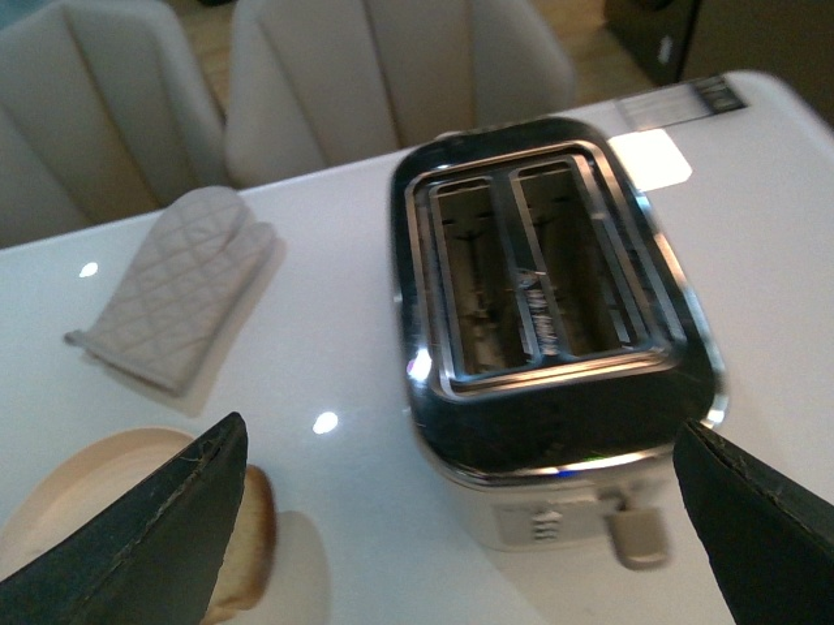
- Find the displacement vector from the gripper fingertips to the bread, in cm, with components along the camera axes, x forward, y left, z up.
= 24.9, 12.2, -14.2
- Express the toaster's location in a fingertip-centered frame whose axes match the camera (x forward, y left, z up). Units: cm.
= 15.2, -6.2, 0.2
